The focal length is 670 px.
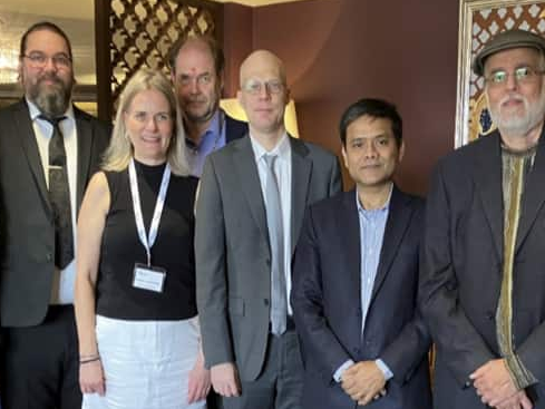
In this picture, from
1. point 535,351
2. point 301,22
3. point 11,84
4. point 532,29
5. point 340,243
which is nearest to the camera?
point 535,351

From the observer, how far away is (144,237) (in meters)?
2.15

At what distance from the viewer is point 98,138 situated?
8.37 ft

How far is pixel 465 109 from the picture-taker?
4254 millimetres

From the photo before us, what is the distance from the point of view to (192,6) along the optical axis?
4.89 meters

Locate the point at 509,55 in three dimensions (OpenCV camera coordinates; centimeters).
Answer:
(64, -40, 175)

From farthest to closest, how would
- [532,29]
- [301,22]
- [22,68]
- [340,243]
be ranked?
[301,22], [532,29], [22,68], [340,243]

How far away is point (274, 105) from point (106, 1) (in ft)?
8.13

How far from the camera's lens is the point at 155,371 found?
2129 millimetres

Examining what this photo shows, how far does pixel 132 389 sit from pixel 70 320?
49 centimetres

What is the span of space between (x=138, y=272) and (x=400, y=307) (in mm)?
829

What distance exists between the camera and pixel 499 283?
171 cm

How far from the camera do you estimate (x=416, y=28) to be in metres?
4.48

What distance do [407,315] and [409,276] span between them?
4.5 inches

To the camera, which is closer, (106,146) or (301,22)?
(106,146)

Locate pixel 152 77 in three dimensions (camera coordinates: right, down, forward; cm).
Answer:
(-39, -42, 221)

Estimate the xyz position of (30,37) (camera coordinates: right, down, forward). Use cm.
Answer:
(-91, -63, 256)

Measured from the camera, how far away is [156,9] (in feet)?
15.2

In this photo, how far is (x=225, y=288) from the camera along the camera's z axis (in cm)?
208

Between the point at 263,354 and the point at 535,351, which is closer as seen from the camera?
the point at 535,351

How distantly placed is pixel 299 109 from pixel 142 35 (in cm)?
131

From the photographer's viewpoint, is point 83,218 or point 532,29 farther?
point 532,29

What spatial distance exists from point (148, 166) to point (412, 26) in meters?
2.87
